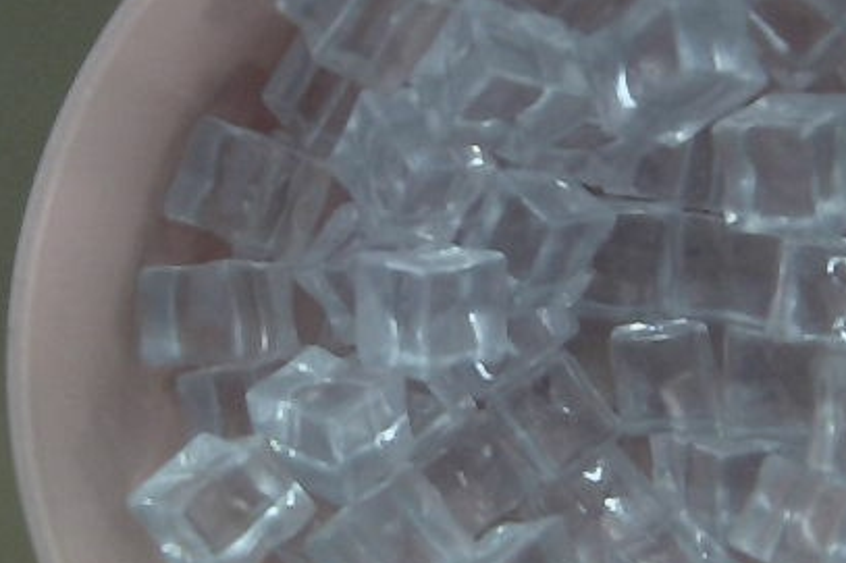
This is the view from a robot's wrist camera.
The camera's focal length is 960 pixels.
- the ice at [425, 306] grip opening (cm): 3
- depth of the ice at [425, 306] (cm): 17
